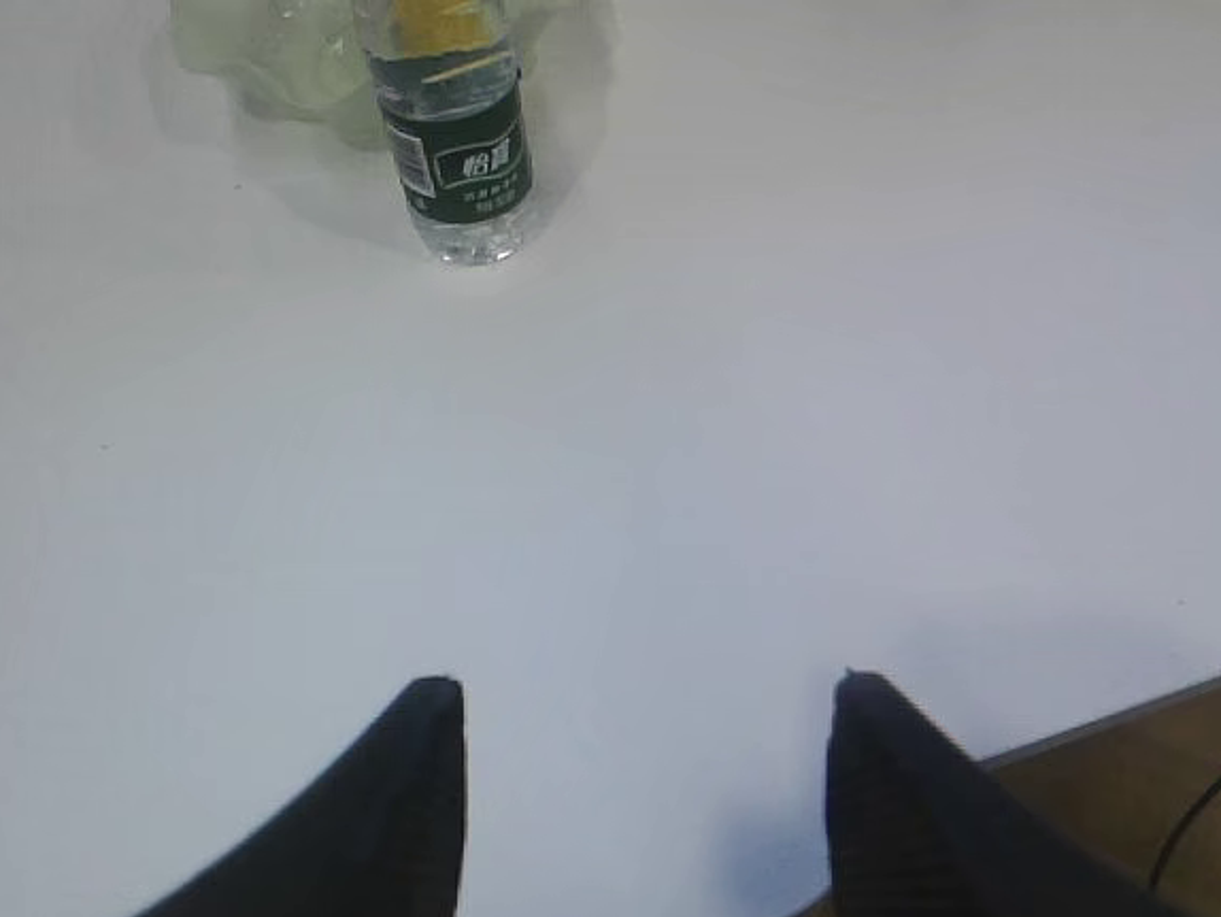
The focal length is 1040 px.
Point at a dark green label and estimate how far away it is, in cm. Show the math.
Position in the image: (462, 169)
Opposite edges: (398, 169), (527, 150)
Size in pixels = √((527 - 398)² + (169 - 150)²) = 130 px
True size ≈ 5.6 cm
Distance = focal length × true size / size in pixels = 1040 × 5.6 / 130 = 44.8 cm
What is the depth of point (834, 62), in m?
0.560
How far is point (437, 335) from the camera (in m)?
0.463
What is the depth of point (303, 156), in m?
0.540
